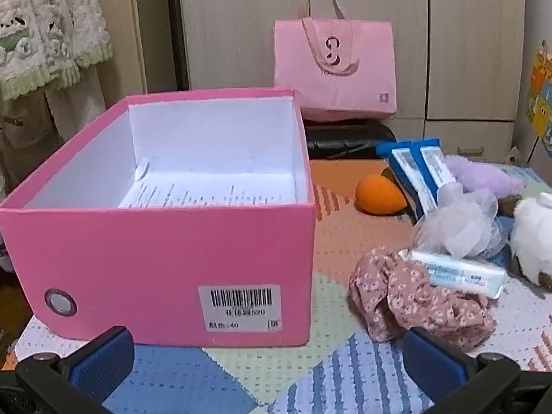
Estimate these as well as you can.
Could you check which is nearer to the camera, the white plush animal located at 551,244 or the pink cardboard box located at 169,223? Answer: the pink cardboard box
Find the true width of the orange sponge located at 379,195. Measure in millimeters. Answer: approximately 51 mm
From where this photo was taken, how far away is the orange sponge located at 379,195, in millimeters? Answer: approximately 416 mm
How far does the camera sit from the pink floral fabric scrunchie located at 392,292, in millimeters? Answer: approximately 265 mm
